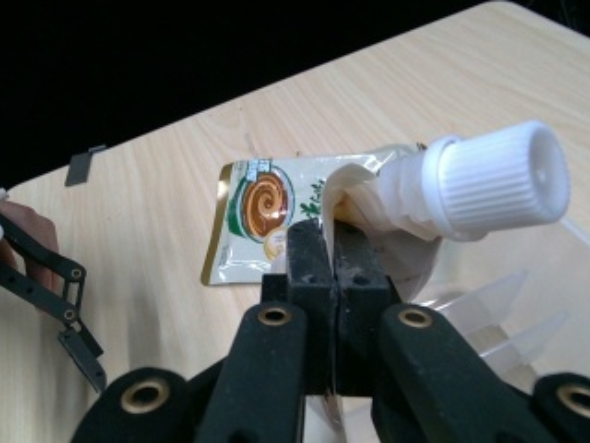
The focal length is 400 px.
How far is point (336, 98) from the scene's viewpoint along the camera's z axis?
0.406 metres

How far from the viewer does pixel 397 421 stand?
0.066 metres

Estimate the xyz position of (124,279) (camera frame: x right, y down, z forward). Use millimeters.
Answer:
(-132, 45, 305)

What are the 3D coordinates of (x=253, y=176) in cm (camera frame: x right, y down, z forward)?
(-3.4, -3.7, 32.6)

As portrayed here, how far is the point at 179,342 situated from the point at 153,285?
0.054 metres

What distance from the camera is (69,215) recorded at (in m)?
0.359

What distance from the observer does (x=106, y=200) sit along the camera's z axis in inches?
14.33

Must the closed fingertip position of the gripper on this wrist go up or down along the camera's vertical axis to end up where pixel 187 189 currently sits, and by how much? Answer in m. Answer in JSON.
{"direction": "up", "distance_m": 0.035}

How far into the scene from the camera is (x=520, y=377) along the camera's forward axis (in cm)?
21.7

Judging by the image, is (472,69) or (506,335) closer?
(506,335)

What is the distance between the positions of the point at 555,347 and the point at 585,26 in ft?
4.274

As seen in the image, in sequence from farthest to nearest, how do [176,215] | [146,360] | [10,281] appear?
[176,215]
[146,360]
[10,281]

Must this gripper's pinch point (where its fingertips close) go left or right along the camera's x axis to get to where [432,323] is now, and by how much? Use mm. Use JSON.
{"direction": "right", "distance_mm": 18}

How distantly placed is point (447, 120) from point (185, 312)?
0.905ft

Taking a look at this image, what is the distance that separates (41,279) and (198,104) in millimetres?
716

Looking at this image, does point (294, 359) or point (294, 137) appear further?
point (294, 137)

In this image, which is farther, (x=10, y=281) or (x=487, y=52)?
(x=487, y=52)

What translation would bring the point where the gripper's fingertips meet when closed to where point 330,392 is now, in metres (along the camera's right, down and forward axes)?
(0.002, 0.027, -0.033)

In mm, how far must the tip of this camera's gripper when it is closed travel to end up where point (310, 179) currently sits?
213

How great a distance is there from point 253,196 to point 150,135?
0.559ft

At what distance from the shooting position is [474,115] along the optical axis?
362 mm

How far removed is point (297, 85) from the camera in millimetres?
430

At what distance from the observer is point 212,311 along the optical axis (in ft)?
0.910

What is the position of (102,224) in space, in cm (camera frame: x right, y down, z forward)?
(-16.9, 0.2, 34.6)

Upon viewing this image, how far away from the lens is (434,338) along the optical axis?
0.212 ft

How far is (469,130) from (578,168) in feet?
0.282

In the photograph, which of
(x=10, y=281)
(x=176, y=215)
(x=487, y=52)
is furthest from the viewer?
(x=487, y=52)
